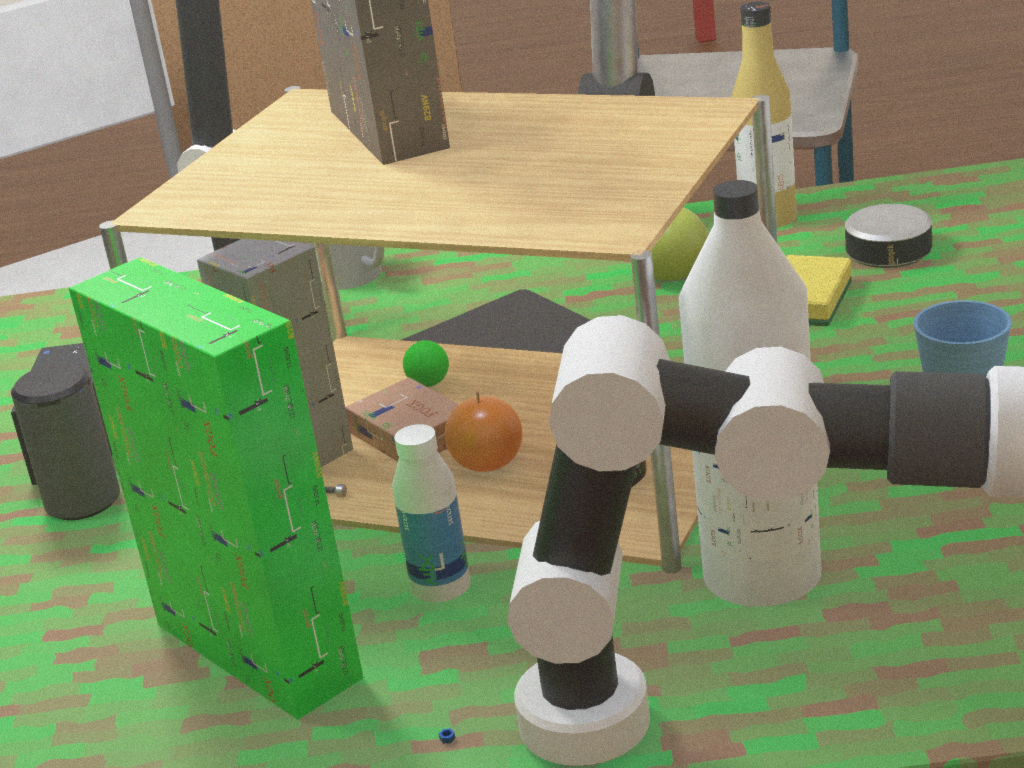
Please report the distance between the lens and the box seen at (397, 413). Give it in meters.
1.57 m
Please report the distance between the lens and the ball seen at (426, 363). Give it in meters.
1.64 m
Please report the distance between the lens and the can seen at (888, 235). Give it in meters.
1.76 m
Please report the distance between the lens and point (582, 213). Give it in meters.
1.32 m
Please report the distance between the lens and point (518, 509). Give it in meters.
1.46 m
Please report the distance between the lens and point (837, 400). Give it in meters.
1.08 m
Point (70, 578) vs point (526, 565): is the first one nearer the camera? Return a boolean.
False
